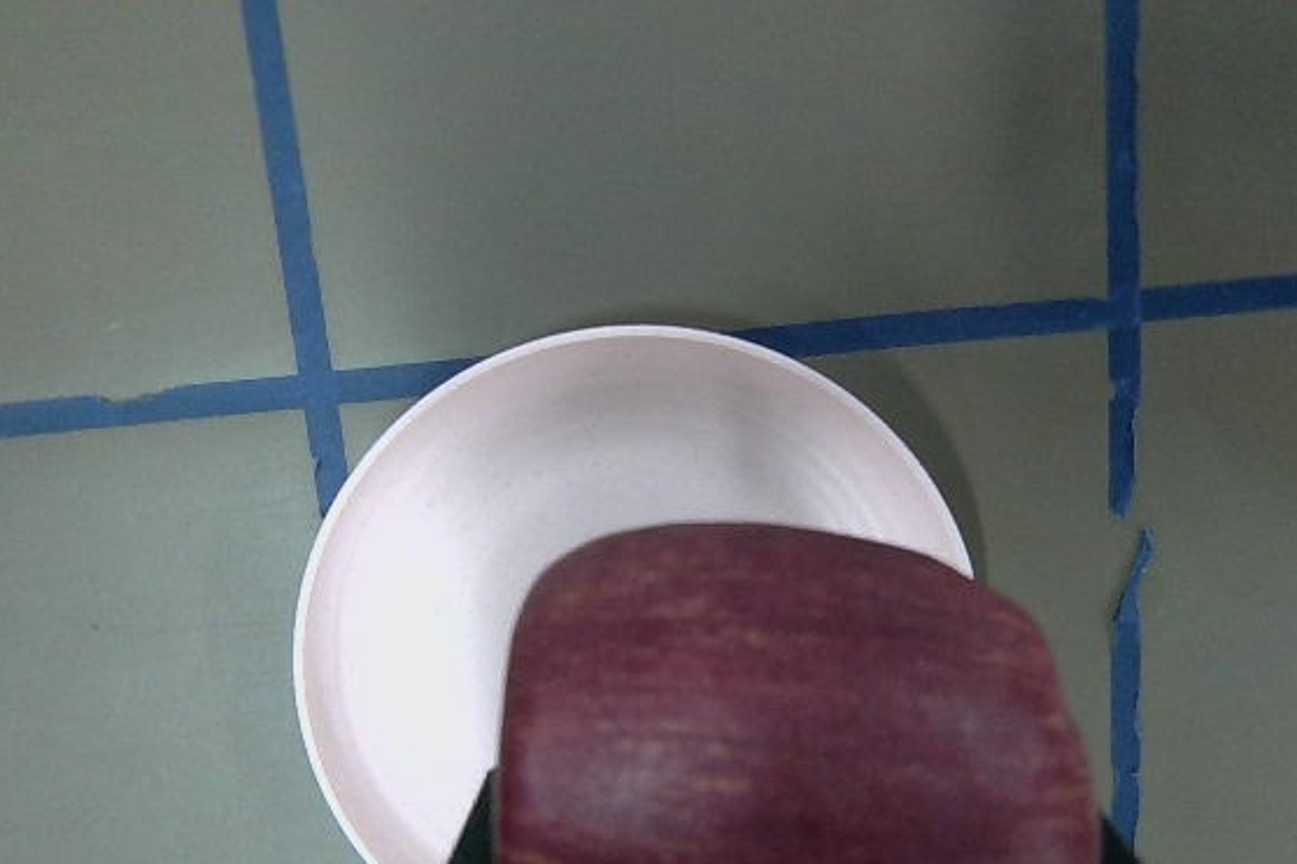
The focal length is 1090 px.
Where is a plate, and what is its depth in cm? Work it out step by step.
Position in the image: (580, 436)
Edge pixels: (299, 711), (848, 396)
Size in the image = sqrt((848 - 299)^2 + (711 - 396)^2) = 633 px
Physical size ≈ 18.0 cm
Distance = focal length * physical size / size in the image = 1090 * 18.0 / 633 = 31.0 cm
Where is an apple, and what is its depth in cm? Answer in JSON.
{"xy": [799, 839], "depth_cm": 11.0}
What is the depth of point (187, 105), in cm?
30.5
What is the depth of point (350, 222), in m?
0.313
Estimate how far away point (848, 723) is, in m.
0.115
